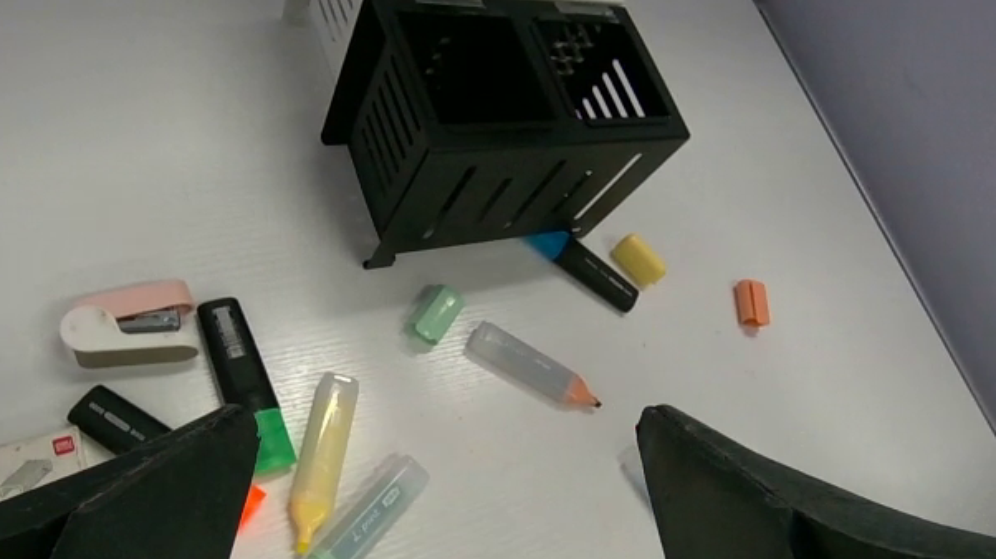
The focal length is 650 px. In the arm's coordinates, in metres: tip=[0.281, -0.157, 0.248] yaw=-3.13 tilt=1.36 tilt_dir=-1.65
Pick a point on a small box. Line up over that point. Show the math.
Small box: at (4, 470)
Going straight down, the gripper lands at: (293, 556)
Error right in the picture ≈ -0.138 m
Error up in the picture ≈ 0.029 m
Picture right, in the arm's axes = (cos(yaw), sin(yaw)) = (cos(-3.13), sin(-3.13)) = (-1.000, -0.012)
Picture up, in the arm's axes = (-sin(yaw), cos(yaw)) = (0.012, -1.000)
Move = error right * picture right + error up * picture up = -0.138 * (-1.000, -0.012) + 0.029 * (0.012, -1.000) = (0.138, -0.027) m
Goal = tip + move = (0.281, -0.157) + (0.138, -0.027) = (0.419, -0.184) m
Distance to move = sqrt(0.138^2 + (-0.027)^2) = 0.141 m
Lined up before moving (within 0.02 m)? 0.141 >= 0.02, so no
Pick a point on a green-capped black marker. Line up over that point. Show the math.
Green-capped black marker: at (240, 374)
Going straight down, the gripper lands at: (293, 556)
Error right in the picture ≈ -0.041 m
Error up in the picture ≈ 0.091 m
Picture right, in the arm's axes = (cos(yaw), sin(yaw)) = (cos(-3.13), sin(-3.13)) = (-1.000, -0.012)
Picture up, in the arm's axes = (-sin(yaw), cos(yaw)) = (0.012, -1.000)
Move = error right * picture right + error up * picture up = -0.041 * (-1.000, -0.012) + 0.091 * (0.012, -1.000) = (0.042, -0.091) m
Goal = tip + move = (0.281, -0.157) + (0.042, -0.091) = (0.323, -0.248) m
Distance to move = sqrt(0.042^2 + (-0.091)^2) = 0.100 m
Lined up before moving (within 0.02 m)? 0.100 >= 0.02, so no
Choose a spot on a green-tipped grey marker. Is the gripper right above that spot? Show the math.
Green-tipped grey marker: at (359, 523)
Going straight down, the gripper lands at: (293, 556)
Error right in the picture ≈ 0.033 m
Error up in the picture ≈ 0.018 m
Picture right, in the arm's axes = (cos(yaw), sin(yaw)) = (cos(-3.13), sin(-3.13)) = (-1.000, -0.012)
Picture up, in the arm's axes = (-sin(yaw), cos(yaw)) = (0.012, -1.000)
Move = error right * picture right + error up * picture up = 0.033 * (-1.000, -0.012) + 0.018 * (0.012, -1.000) = (-0.033, -0.018) m
Goal = tip + move = (0.281, -0.157) + (-0.033, -0.018) = (0.248, -0.175) m
Distance to move = sqrt((-0.033)^2 + (-0.018)^2) = 0.038 m
Lined up (within 0.02 m)? 0.038 >= 0.02, so no
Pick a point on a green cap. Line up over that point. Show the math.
Green cap: at (434, 311)
Going straight down, the gripper lands at: (293, 556)
Error right in the picture ≈ 0.071 m
Error up in the picture ≈ 0.153 m
Picture right, in the arm's axes = (cos(yaw), sin(yaw)) = (cos(-3.13), sin(-3.13)) = (-1.000, -0.012)
Picture up, in the arm's axes = (-sin(yaw), cos(yaw)) = (0.012, -1.000)
Move = error right * picture right + error up * picture up = 0.071 * (-1.000, -0.012) + 0.153 * (0.012, -1.000) = (-0.069, -0.154) m
Goal = tip + move = (0.281, -0.157) + (-0.069, -0.154) = (0.212, -0.311) m
Distance to move = sqrt((-0.069)^2 + (-0.154)^2) = 0.169 m
Lined up before moving (within 0.02 m)? 0.169 >= 0.02, so no
